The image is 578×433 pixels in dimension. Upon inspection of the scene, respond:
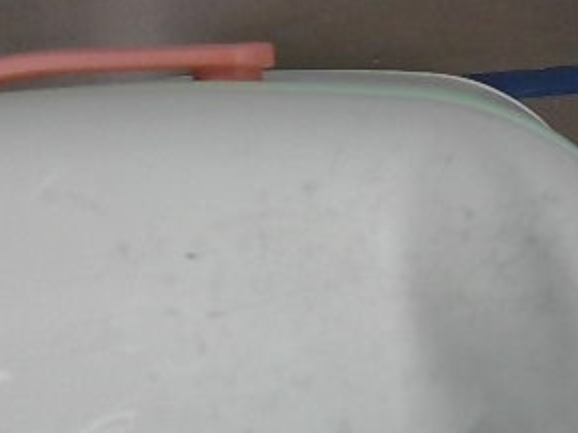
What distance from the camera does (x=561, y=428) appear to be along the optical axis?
0.154m

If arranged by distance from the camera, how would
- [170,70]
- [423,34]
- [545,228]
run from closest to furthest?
[545,228] → [170,70] → [423,34]

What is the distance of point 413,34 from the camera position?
1.054 ft

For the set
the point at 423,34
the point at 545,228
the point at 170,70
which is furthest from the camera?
the point at 423,34

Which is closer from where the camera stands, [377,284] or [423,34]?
[377,284]

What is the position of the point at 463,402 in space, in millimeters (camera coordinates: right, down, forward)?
(29, 32, 155)

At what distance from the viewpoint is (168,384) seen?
16.3 cm

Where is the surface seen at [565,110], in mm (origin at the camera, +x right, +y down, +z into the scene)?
(97, -37, 316)

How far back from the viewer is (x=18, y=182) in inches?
6.62

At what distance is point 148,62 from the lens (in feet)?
0.651

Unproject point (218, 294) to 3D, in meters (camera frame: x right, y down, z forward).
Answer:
(-0.012, 0.013, 0.160)

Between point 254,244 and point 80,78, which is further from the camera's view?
point 80,78

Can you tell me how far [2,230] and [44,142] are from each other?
1.7cm

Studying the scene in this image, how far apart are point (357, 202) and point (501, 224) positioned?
0.025m

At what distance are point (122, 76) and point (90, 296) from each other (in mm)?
64

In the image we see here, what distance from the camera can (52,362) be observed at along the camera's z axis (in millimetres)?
167

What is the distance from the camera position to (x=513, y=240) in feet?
0.500

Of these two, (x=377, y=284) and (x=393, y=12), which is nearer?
(x=377, y=284)

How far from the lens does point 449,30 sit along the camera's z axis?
31.9cm

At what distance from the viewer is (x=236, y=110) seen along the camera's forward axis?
16.8 cm

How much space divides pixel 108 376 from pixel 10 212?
33mm

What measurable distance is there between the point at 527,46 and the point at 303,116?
17.5 centimetres

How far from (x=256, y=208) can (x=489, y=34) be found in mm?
185
